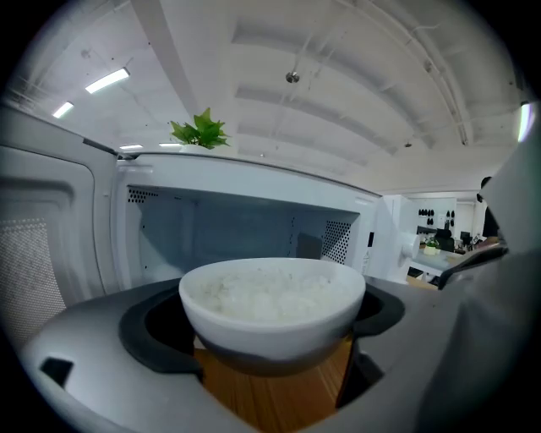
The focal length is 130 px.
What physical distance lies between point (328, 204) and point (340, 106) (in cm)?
386.1

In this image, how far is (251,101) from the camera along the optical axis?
2.516m

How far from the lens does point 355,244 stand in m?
0.159

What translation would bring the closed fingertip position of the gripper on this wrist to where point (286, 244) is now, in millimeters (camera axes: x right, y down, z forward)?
(40, 37, 293)

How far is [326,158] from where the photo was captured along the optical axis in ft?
14.948

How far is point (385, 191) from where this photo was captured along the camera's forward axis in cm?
408.4

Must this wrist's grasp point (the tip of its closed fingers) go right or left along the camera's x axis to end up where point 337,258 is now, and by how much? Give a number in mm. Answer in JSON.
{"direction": "right", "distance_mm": 101}

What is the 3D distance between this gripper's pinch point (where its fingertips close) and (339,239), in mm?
132

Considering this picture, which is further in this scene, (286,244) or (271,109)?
(271,109)

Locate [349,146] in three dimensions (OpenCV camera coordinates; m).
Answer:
(2.728, -2.448, 3.711)

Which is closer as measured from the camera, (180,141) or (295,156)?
(180,141)

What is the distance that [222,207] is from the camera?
349 millimetres

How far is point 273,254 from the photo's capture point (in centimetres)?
39.8

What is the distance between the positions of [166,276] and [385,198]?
0.404 m

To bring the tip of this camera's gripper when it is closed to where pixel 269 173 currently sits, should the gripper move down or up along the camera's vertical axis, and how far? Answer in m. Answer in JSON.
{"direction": "up", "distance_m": 0.095}

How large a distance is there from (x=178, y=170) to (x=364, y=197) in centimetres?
22.2

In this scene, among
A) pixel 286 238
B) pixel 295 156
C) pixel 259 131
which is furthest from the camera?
pixel 295 156

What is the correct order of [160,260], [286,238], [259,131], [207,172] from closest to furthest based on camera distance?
[207,172], [160,260], [286,238], [259,131]

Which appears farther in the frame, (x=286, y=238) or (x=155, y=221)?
(x=286, y=238)

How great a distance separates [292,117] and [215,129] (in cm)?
386.4

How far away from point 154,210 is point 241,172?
151mm

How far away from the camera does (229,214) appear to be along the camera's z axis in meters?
0.357

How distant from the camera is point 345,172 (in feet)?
17.157

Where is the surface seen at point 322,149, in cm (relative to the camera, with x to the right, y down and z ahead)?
(184.8, -244.1, 410.7)

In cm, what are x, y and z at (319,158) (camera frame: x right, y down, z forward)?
(189.4, -231.0, 461.9)

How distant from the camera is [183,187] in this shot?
0.103m

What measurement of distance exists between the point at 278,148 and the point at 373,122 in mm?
3177
